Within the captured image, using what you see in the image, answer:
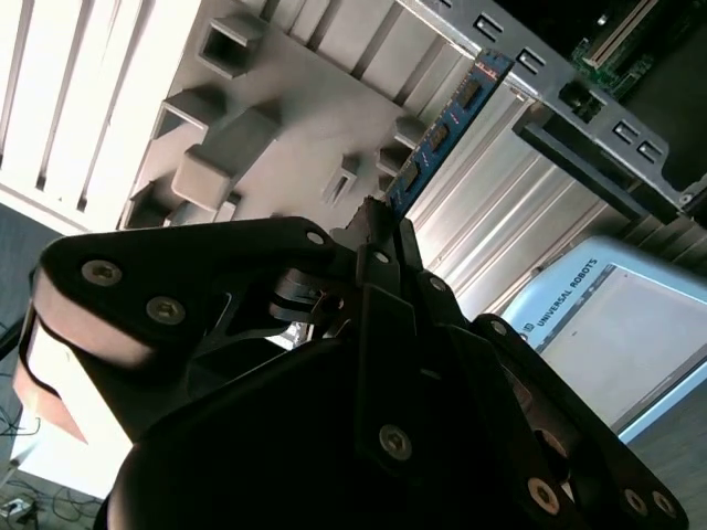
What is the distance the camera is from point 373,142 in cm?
36.2

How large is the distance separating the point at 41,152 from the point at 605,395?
0.612 m

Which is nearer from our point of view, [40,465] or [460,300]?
[460,300]

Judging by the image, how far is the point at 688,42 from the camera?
0.294 meters

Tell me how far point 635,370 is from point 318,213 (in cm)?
36.4

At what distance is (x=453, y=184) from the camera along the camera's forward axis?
1.250ft

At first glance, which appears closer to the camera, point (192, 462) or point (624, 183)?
point (192, 462)

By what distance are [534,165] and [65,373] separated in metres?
0.370

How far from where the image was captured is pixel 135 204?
1.215 ft

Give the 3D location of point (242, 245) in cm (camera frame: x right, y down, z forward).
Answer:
(-2.5, -0.4, 9.9)

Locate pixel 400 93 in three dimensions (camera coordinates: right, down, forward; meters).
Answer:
(0.038, -0.133, 0.345)

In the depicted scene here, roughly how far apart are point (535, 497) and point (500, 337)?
0.054m

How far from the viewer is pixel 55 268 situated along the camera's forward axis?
2.80 inches

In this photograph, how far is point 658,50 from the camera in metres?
0.306

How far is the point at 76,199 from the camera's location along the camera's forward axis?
41.6 cm

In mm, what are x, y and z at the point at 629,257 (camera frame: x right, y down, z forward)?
(233, -3, 365)

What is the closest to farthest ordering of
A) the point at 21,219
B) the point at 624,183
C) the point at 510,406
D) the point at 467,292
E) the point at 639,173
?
the point at 510,406 < the point at 639,173 < the point at 624,183 < the point at 467,292 < the point at 21,219

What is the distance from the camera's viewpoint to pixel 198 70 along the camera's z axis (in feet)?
1.119

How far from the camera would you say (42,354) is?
79 millimetres

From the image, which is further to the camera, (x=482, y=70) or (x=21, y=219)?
(x=21, y=219)

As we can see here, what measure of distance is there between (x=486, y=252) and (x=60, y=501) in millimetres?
2670

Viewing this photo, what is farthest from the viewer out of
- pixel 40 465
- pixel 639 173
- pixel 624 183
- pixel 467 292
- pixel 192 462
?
pixel 40 465

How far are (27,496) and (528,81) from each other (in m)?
2.907
